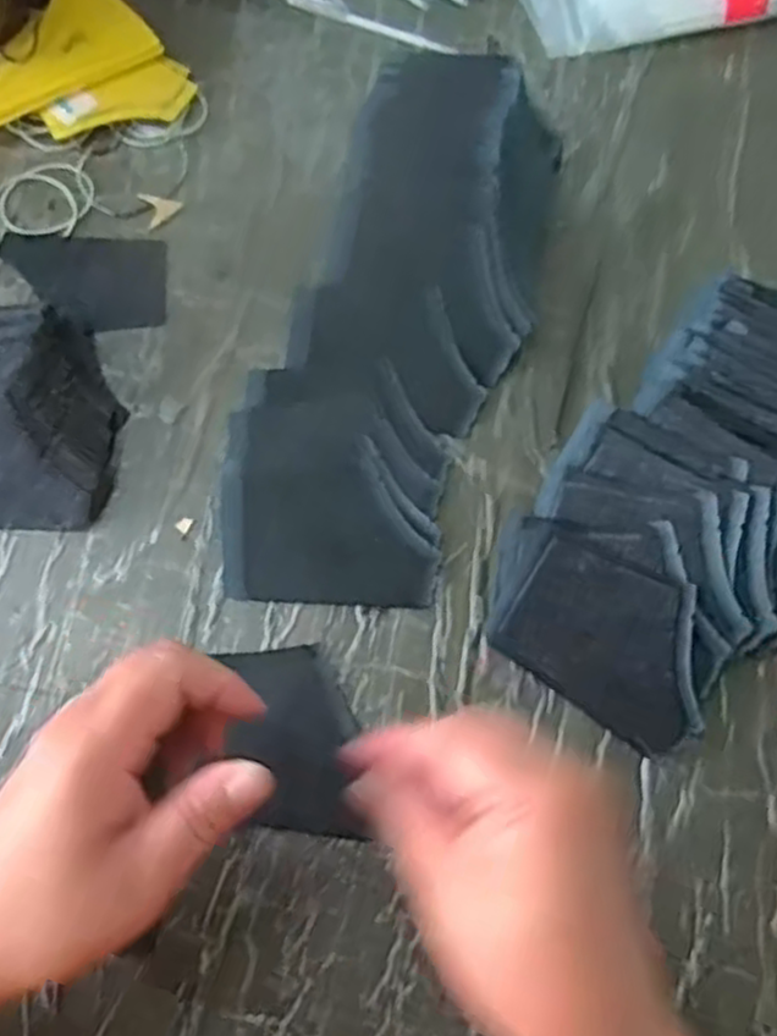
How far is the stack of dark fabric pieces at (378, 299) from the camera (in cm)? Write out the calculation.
Opposite edges: (502, 56), (297, 603)
Physical span ≈ 29.8 cm
Apparent span = √((502 - 297)² + (603 - 56)²) = 584 px
Focal length ≈ 870 px
Distance from the camera = focal length · physical span / apparent span = 870 · 29.8 / 584 = 44.4 cm
